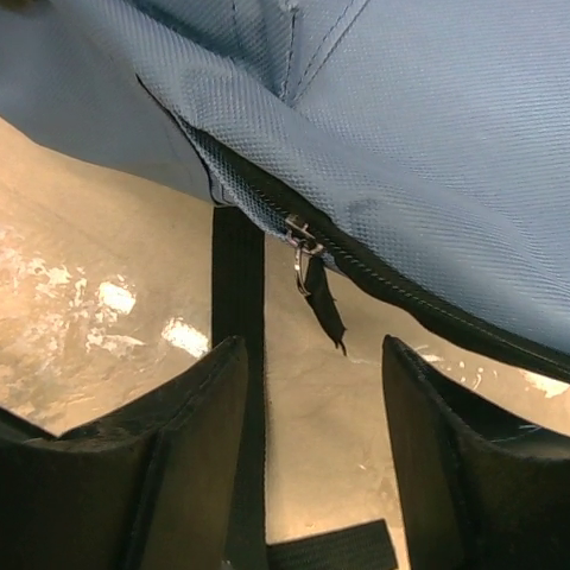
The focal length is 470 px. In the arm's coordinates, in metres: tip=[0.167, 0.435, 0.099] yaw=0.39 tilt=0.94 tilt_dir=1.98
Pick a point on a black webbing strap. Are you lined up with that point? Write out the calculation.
Black webbing strap: pixel (362, 546)
Going straight down, the gripper lands at: (318, 338)
Gap right in the picture ≈ 0.023 m
Gap up in the picture ≈ -0.106 m
Picture right, in the arm's axes = (cos(yaw), sin(yaw)) = (cos(0.39), sin(0.39)) = (0.925, 0.380)
Picture up, in the arm's axes = (-sin(yaw), cos(yaw)) = (-0.380, 0.925)
Move = gap right · picture right + gap up · picture up = 0.023 · (0.925, 0.380) + (-0.106) · (-0.380, 0.925) = (0.062, -0.089) m
Target = tip + move = (0.167, 0.435) + (0.062, -0.089) = (0.229, 0.346) m
Length of the move = √(0.062² + (-0.089)²) = 0.108 m
Lined up (within 0.02 m)? 0.108 ≥ 0.02, so no
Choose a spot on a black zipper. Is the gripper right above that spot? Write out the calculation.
Black zipper: pixel (373, 276)
Going straight down, the gripper lands at: (318, 338)
Gap right in the picture ≈ 0.014 m
Gap up in the picture ≈ 0.018 m
Picture right, in the arm's axes = (cos(yaw), sin(yaw)) = (cos(0.39), sin(0.39)) = (0.925, 0.380)
Picture up, in the arm's axes = (-sin(yaw), cos(yaw)) = (-0.380, 0.925)
Move = gap right · picture right + gap up · picture up = 0.014 · (0.925, 0.380) + 0.018 · (-0.380, 0.925) = (0.006, 0.022) m
Target = tip + move = (0.167, 0.435) + (0.006, 0.022) = (0.173, 0.457) m
Length of the move = √(0.006² + 0.022²) = 0.023 m
Lined up (within 0.02 m)? 0.023 ≥ 0.02, so no
